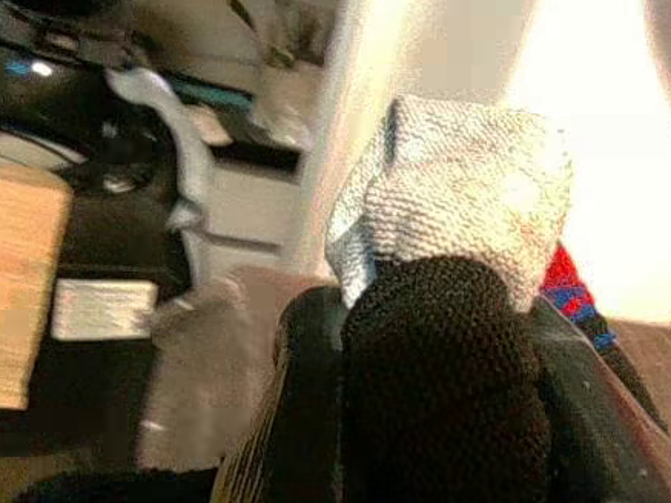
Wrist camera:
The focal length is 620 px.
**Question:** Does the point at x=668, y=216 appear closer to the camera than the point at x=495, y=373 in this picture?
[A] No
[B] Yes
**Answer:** [A]

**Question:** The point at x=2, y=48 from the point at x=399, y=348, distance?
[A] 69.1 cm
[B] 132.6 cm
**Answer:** [A]

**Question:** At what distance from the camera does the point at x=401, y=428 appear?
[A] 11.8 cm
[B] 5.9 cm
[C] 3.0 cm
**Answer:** [B]

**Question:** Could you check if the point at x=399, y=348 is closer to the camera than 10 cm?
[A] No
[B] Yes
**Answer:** [B]

